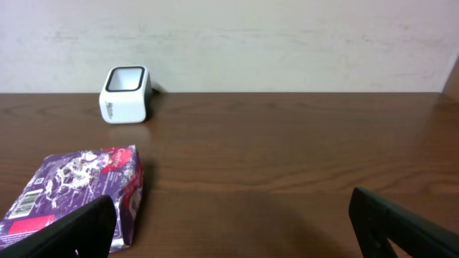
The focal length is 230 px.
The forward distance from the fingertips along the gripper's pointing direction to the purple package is 149 mm.
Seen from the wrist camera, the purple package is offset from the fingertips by 172 mm to the left.
